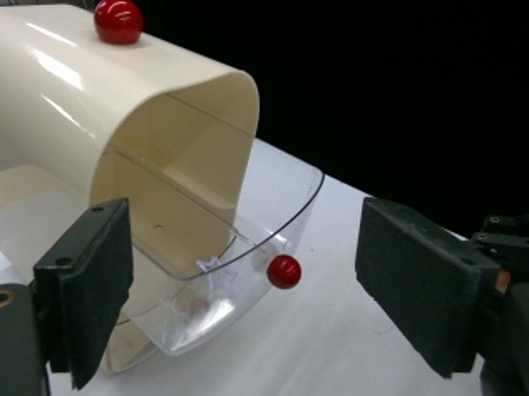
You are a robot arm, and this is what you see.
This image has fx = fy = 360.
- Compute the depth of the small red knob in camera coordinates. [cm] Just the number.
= 17.8
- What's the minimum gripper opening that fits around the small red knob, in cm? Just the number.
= 1.5
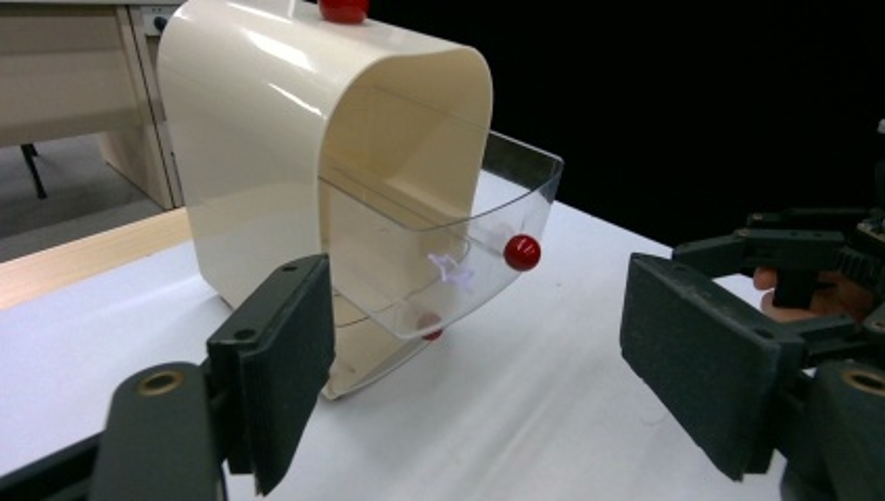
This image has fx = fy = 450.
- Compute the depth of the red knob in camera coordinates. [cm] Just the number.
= 20.8
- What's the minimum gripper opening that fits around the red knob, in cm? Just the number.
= 1.6
